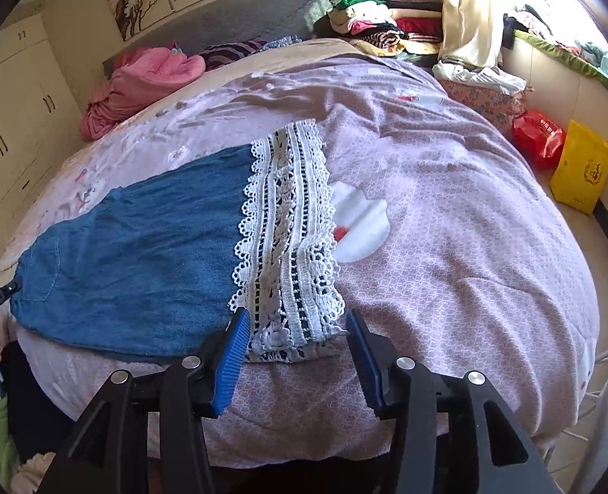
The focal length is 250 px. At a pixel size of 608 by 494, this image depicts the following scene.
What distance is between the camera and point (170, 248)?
184 mm

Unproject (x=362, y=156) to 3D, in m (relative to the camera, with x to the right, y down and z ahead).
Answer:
(0.057, -0.087, 0.225)

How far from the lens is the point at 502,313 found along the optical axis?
10.6cm

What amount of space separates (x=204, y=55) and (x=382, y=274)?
1.921 metres

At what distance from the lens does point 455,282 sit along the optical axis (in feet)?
0.425

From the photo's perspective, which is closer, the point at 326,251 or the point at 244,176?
the point at 326,251

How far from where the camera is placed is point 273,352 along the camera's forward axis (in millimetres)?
124

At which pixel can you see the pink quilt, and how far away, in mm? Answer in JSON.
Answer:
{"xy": [443, 245], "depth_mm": 149}

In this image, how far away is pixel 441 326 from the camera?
0.362 ft

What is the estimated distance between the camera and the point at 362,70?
43.1 centimetres

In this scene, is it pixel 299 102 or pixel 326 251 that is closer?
pixel 326 251

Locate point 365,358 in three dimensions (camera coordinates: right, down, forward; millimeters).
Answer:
(22, 40, 81)

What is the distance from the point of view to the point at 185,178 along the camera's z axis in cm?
23.2

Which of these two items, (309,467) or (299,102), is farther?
(299,102)

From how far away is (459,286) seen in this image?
126 mm

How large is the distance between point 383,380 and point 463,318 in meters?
0.075

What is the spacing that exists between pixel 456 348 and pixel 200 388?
0.114 meters

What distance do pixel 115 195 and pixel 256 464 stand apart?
1.063ft
